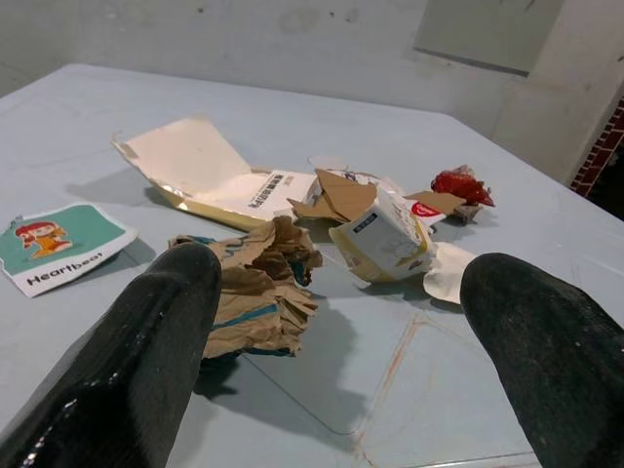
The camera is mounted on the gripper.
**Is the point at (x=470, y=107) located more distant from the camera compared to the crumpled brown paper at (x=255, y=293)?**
Yes

